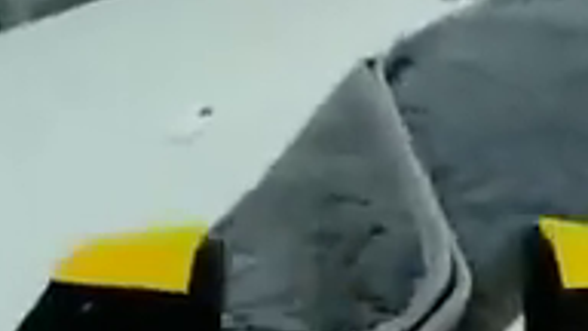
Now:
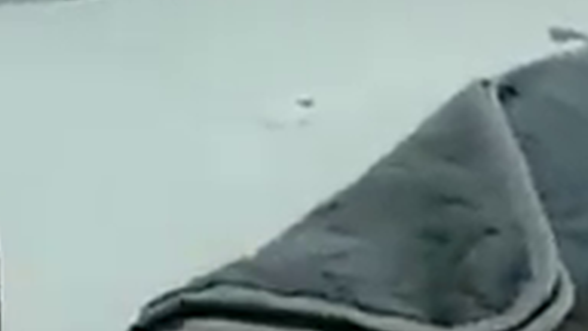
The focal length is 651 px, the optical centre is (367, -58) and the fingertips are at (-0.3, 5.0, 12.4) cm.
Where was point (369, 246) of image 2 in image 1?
[261, 262]
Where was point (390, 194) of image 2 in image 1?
[282, 199]
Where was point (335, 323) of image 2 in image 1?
out of view
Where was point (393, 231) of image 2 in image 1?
[286, 240]
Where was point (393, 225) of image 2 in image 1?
[286, 233]
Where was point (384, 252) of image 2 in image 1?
[277, 267]
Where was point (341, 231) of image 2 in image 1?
[236, 249]
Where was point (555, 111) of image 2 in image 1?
[454, 72]
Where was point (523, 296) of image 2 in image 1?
[418, 294]
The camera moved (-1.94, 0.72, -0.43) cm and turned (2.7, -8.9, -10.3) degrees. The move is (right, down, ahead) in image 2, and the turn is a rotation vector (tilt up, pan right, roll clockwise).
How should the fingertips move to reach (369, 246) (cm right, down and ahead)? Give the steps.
Same point in image 1: (261, 262)
Lens distortion: too large to triangulate
Depth ≈ 18.6 cm
Right of the camera ≈ 0.0 cm
Down from the camera ≈ 9.4 cm
From the fingertips = (right, down, depth) − fingertips = (0.0, 9.4, 18.6) − (-0.3, 5.0, 12.4) = (0.3, 4.4, 6.2) cm
Between the fingers? no
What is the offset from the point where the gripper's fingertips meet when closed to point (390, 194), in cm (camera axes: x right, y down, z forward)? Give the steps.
Same point in image 1: (282, 199)
Lens distortion: too large to triangulate
Depth ≈ 22.2 cm
Right of the camera ≈ 0.8 cm
Down from the camera ≈ 9.1 cm
From the fingertips = (right, down, depth) − fingertips = (0.8, 9.1, 22.2) − (-0.3, 5.0, 12.4) = (1.1, 4.1, 9.8) cm
Between the fingers? no
